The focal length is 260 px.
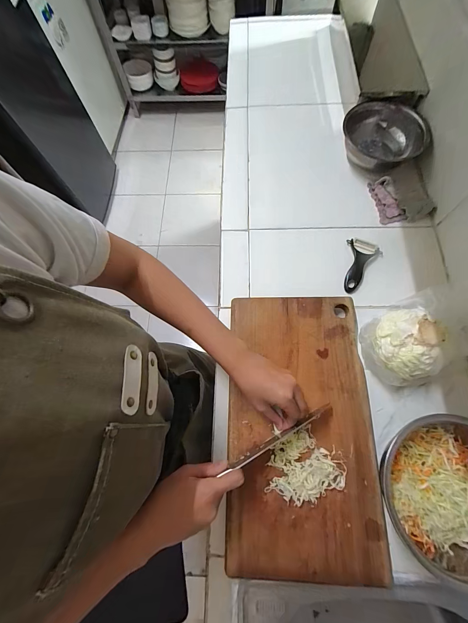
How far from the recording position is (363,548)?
0.359m

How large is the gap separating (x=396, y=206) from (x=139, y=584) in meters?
1.641

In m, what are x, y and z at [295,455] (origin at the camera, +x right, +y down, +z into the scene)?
(0.093, 0.220, 0.397)

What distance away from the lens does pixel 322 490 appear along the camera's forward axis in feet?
1.240

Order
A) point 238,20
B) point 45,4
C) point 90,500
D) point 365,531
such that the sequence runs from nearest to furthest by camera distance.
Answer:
point 90,500, point 365,531, point 238,20, point 45,4

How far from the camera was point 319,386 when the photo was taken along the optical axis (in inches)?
17.09

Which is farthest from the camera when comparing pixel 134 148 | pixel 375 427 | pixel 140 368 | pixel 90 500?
pixel 134 148

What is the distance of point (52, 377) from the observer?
19.1 cm

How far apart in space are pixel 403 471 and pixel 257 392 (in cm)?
25.8

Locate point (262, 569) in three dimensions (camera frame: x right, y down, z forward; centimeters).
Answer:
(4.0, 36.0, 36.3)

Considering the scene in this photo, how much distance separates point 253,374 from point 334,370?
15.7cm

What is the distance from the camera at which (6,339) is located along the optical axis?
6.90 inches

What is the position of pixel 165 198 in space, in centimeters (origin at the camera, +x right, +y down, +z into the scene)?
(-48.1, -78.3, 185.2)

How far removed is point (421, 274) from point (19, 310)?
0.776 meters

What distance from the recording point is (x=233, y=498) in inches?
15.60

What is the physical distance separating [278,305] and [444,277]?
0.460m

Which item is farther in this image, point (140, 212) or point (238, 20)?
point (140, 212)

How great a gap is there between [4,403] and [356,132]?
2.706 feet

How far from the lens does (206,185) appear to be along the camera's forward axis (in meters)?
1.857

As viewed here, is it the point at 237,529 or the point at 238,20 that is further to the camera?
the point at 238,20

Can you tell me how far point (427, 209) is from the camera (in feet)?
1.849

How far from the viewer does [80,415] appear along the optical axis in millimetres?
196

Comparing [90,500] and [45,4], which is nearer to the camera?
[90,500]
